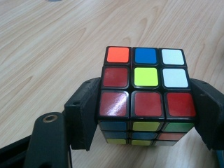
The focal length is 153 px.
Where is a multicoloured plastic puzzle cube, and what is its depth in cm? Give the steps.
Location: (145, 83)
Endpoints: (100, 94), (192, 98)
Size in the image = √((192 - 100)² + (98 - 94)²) = 92 px
Real size ≈ 5.3 cm
Distance from the camera = focal length × real size / size in the image = 153 × 5.3 / 92 = 8.8 cm
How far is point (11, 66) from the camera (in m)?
0.186
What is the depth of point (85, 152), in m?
0.138
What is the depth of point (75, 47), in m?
0.202
